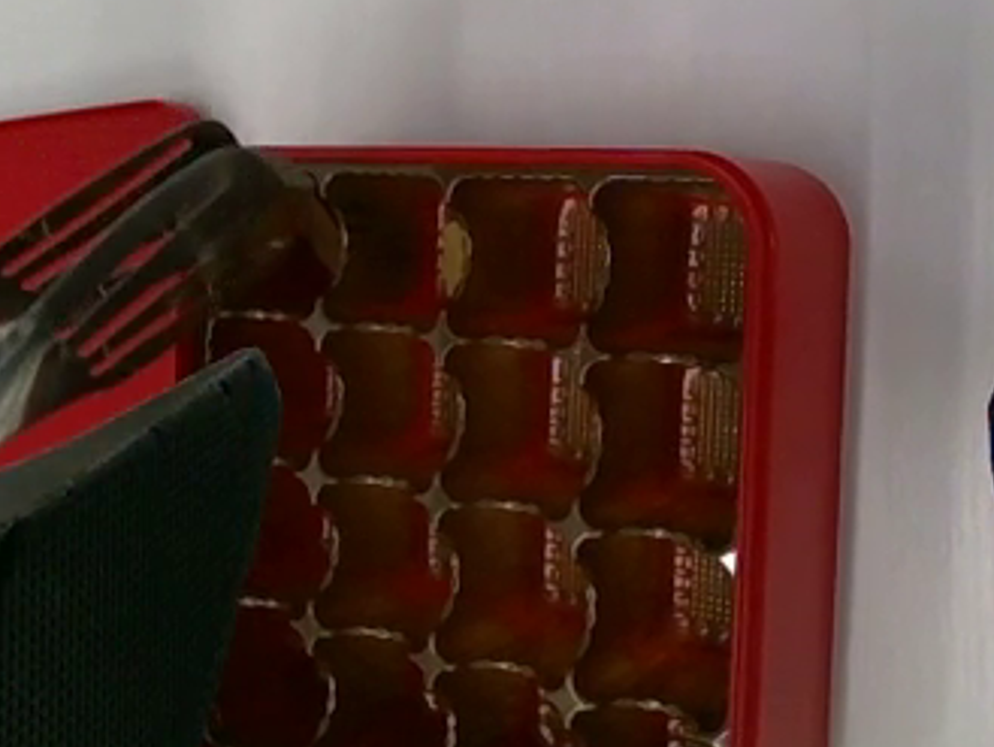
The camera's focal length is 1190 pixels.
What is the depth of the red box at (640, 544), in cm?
32.5
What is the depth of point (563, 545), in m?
0.33
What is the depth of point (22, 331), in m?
0.23
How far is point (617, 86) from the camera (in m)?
0.34
